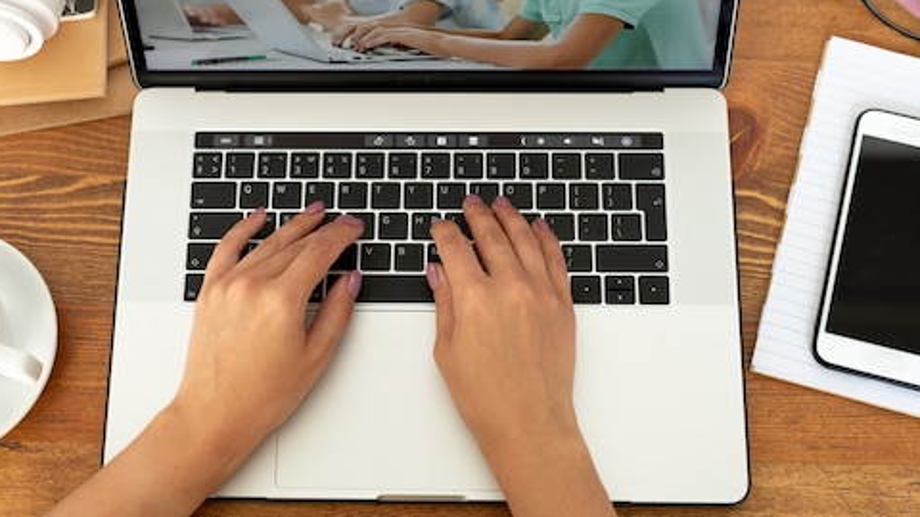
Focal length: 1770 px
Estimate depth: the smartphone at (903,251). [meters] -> Close to 0.952 m.
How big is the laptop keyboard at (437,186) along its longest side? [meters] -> 0.257 m.
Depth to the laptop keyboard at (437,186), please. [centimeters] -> It's 96.1 cm away.
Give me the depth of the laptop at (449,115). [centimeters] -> The depth is 97.6 cm.
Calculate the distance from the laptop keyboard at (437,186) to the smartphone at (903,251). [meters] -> The distance is about 0.253 m.
